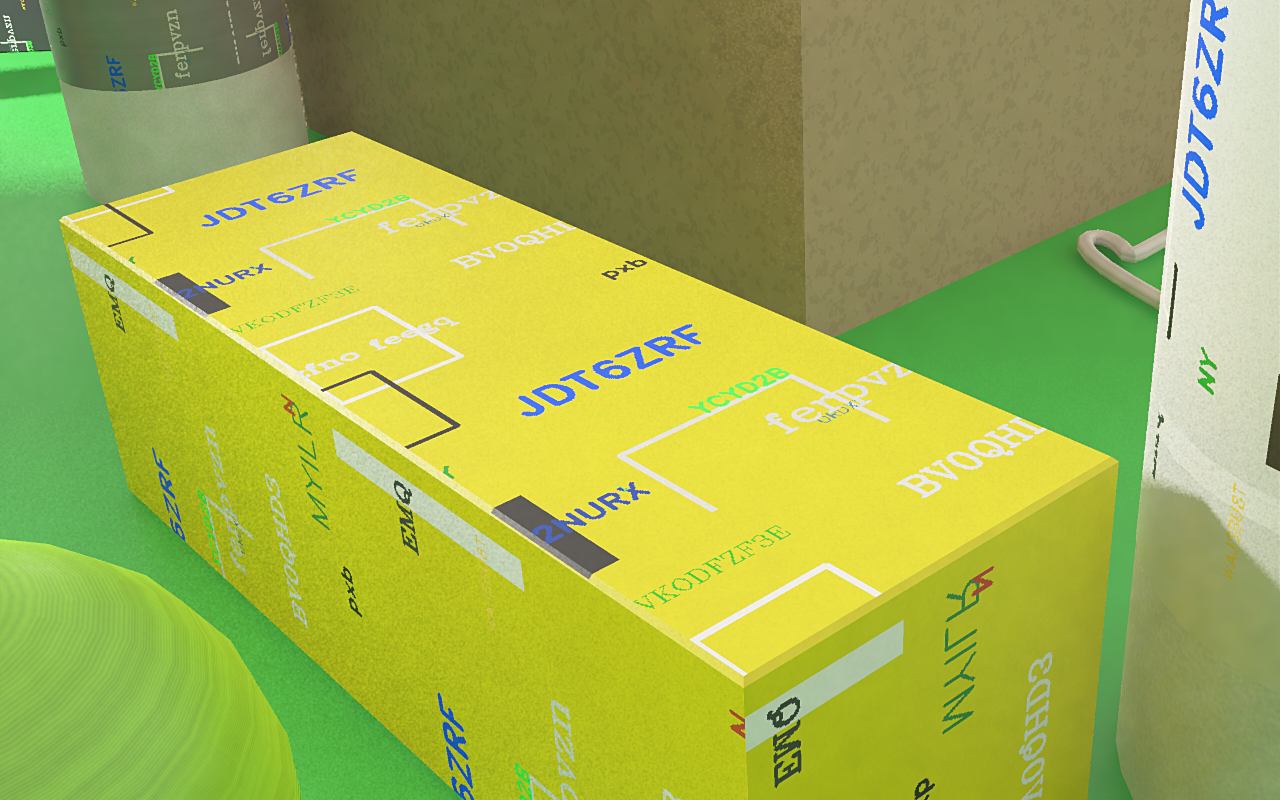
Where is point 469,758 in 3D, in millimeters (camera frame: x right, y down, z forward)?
(-27, 57, 249)

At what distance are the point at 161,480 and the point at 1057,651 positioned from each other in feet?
0.634

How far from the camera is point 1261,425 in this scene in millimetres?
197

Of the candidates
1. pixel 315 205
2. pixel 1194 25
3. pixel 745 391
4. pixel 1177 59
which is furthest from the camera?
pixel 1177 59

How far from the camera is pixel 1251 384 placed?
0.197 m

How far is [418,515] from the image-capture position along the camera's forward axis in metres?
0.231

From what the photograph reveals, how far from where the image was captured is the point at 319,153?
34.5 centimetres

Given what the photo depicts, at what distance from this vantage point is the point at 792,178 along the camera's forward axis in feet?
1.227

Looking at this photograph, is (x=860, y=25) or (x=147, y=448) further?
(x=860, y=25)

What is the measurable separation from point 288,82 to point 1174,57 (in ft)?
0.912

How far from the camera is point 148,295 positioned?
11.55 inches

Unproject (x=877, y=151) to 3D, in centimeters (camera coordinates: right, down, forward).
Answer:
(5.8, -6.1, 38.4)

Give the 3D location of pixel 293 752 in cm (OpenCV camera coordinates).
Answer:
(-6.0, 6.1, 27.2)

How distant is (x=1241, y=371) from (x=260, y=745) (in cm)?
13.1

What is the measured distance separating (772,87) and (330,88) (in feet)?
0.752

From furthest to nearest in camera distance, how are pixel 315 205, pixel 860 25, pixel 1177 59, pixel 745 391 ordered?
1. pixel 1177 59
2. pixel 860 25
3. pixel 315 205
4. pixel 745 391

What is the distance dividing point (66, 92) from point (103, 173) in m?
0.028

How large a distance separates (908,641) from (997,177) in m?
0.248

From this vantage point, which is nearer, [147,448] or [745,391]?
[745,391]

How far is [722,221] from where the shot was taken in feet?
1.315

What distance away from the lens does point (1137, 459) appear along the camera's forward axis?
1.107ft

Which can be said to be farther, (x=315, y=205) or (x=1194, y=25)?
(x=315, y=205)

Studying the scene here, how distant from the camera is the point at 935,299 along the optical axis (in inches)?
16.26
